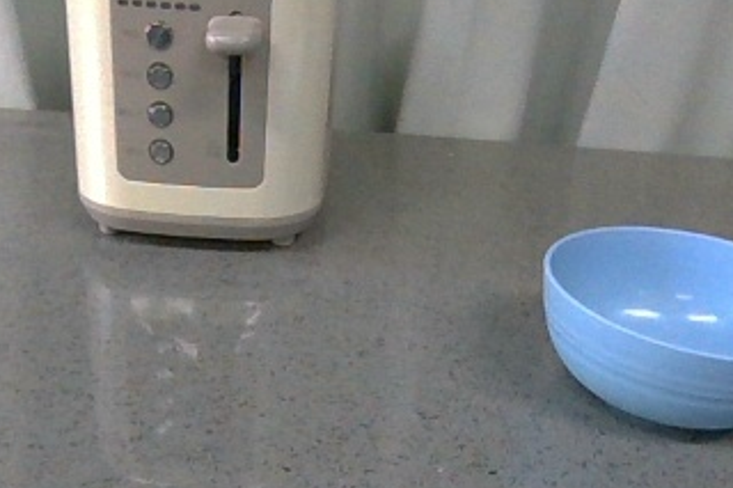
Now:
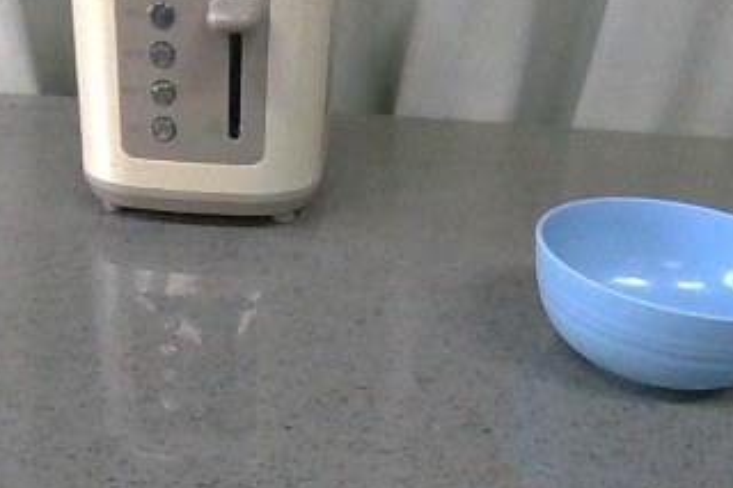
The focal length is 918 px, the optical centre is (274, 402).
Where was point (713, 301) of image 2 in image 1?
[727, 336]
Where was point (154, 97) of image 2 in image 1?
[151, 119]
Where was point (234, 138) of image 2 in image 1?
[233, 161]
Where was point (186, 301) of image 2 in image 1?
[183, 330]
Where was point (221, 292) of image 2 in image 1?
[218, 320]
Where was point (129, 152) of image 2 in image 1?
[125, 174]
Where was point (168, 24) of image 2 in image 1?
[165, 45]
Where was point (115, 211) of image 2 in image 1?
[111, 235]
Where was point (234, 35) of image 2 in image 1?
[234, 57]
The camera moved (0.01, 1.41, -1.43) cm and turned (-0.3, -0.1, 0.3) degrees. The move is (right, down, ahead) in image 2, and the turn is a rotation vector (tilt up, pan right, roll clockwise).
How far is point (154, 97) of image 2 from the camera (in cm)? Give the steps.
In image 1: (151, 119)
Lens distortion: small
Corrected for the turn = (151, 119) rotated by (0.3, 0.1, -0.3) degrees = (151, 114)
Shift in y = 114 - 97 = 17 px
Pixels from centre = 114 - 402 = -288 px
Depth = (focal length · move down - pixels from centre · move ahead) / shift = (918 · 1.41 - (-288) · (-1.43)) / 17 = (1294.38 - 411.84) / 17 = 882.54 / 17 = 51.9 cm
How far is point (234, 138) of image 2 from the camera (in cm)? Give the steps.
In image 1: (233, 161)
Lens distortion: small
Corrected for the turn = (233, 161) rotated by (0.3, 0.1, -0.3) degrees = (233, 156)
Shift in y = 156 - 138 = 18 px
Pixels from centre = 156 - 402 = -246 px
Depth = (focal length · move down - pixels from centre · move ahead) / shift = (918 · 1.41 - (-246) · (-1.43)) / 18 = (1294.38 - 351.78) / 18 = 942.6 / 18 = 52.4 cm
